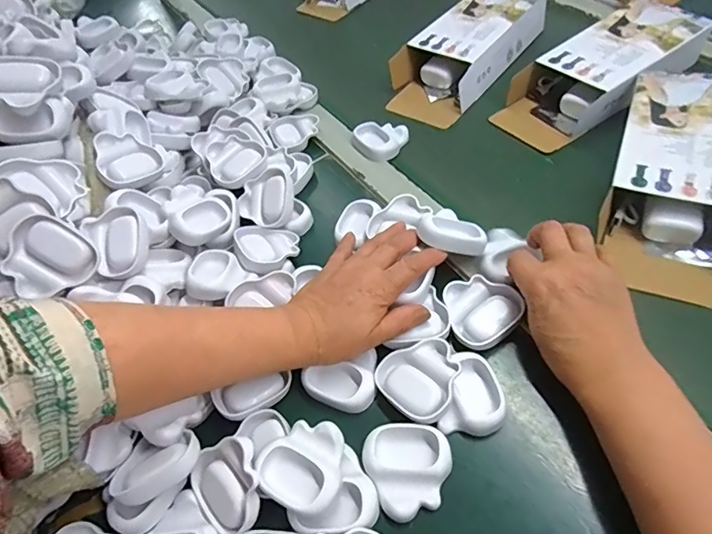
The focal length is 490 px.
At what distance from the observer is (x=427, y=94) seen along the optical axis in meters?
0.62

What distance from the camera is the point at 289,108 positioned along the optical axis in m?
0.62

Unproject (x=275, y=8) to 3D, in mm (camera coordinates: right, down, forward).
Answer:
(-153, -490, 921)

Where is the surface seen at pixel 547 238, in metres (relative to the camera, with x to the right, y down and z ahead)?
(0.147, -0.022, 0.373)

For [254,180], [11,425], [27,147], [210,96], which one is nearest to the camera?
[11,425]

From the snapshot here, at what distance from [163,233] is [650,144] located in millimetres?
457

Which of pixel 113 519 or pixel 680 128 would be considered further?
pixel 680 128

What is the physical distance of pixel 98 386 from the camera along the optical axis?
0.30 meters

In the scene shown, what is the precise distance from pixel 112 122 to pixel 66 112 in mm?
56

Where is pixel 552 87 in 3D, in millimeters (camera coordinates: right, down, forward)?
(233, -214, 578)

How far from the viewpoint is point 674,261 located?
0.42 meters

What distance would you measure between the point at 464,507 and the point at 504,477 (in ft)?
0.12

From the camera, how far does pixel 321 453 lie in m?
0.34

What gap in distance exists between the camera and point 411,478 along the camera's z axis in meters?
0.34

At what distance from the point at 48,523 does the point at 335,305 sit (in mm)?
272

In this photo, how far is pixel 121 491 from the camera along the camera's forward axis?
1.091 feet

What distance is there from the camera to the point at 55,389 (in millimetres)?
276

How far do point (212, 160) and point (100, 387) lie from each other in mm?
299

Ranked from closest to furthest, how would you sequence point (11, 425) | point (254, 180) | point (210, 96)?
point (11, 425)
point (254, 180)
point (210, 96)

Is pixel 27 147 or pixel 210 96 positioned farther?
pixel 210 96

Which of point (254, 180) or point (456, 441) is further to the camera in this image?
point (254, 180)

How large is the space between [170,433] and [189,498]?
52 millimetres

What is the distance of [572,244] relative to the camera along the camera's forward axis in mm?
365
